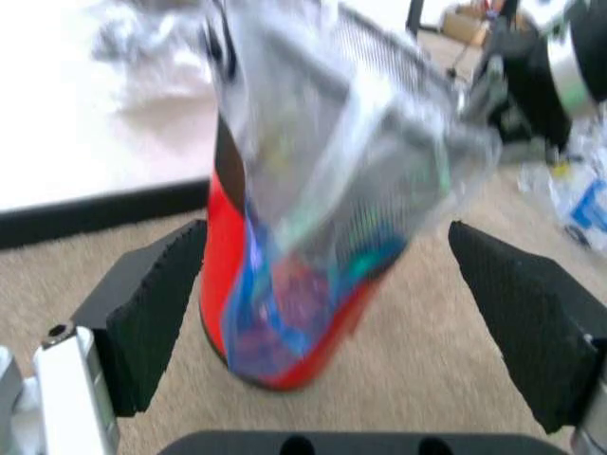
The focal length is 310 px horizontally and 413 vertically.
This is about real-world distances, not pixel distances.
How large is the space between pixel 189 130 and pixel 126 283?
488 mm

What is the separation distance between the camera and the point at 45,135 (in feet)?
1.38

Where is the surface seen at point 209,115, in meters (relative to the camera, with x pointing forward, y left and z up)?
(0.532, 0.163, 0.148)

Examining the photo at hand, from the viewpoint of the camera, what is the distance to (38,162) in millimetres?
429

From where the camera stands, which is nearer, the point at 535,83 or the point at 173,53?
the point at 535,83

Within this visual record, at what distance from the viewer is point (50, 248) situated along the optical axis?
0.47 metres

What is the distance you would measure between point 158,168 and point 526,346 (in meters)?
0.55

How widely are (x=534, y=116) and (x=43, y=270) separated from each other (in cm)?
59.9

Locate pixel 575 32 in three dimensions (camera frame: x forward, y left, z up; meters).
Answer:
(0.194, -0.171, 0.093)

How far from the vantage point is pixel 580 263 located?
74.0 centimetres

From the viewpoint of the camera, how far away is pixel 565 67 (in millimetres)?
199

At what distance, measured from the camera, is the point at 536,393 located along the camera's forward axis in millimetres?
86

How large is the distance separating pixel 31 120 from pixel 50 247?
0.15 m

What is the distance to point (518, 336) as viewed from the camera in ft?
0.30

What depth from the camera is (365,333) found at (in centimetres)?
49.8

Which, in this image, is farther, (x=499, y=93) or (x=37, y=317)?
(x=37, y=317)

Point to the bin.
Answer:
(223, 256)

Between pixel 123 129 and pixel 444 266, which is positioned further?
pixel 444 266
